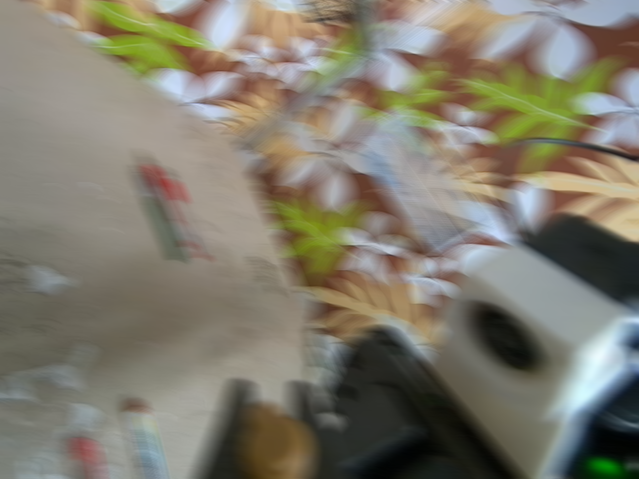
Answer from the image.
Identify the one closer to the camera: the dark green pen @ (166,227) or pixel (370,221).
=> the dark green pen @ (166,227)
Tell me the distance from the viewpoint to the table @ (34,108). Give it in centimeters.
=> 26.6 centimeters
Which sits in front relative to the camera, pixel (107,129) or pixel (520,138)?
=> pixel (107,129)
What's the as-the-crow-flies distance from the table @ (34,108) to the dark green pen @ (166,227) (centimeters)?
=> 17.1 centimeters
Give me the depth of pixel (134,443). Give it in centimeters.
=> 24.0 centimeters
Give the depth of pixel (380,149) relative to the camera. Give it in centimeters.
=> 67.1 centimeters
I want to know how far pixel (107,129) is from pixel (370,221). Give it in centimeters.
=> 57.0 centimeters
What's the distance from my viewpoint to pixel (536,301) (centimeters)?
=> 9.0 centimeters
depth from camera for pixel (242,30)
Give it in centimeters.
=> 55.0 centimeters
